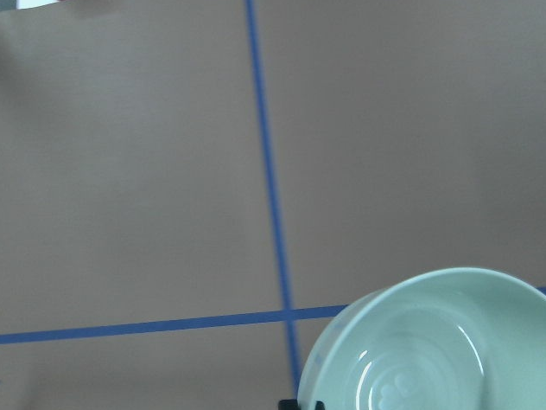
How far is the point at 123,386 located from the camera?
0.401m

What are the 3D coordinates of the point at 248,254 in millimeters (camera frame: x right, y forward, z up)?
(-25, 402, -50)

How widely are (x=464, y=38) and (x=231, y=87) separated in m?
0.243

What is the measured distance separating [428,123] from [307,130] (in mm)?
118

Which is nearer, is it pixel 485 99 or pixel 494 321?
pixel 494 321

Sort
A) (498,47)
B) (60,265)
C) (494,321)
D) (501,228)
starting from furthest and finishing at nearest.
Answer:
(60,265) > (498,47) > (501,228) > (494,321)

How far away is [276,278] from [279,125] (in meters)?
0.157

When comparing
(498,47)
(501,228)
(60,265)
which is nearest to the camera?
(501,228)

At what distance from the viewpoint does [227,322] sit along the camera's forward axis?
0.394 metres

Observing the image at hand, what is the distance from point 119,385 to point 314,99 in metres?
0.350

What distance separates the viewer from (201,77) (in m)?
0.444

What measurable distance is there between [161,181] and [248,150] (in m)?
0.099

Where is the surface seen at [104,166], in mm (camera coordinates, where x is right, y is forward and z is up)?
(-186, 445, 43)

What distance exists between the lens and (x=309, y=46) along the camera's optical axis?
0.429 metres

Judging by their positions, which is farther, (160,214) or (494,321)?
(160,214)

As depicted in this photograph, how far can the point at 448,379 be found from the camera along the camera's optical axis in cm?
21.2

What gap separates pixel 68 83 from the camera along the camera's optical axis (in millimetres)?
472

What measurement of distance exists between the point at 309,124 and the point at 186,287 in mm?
209

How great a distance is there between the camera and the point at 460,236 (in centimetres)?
37.1

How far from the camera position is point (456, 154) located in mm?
384

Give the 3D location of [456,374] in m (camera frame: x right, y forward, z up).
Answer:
(0.097, 0.212, -0.090)

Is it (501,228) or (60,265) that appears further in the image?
(60,265)

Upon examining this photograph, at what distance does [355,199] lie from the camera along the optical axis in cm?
39.3
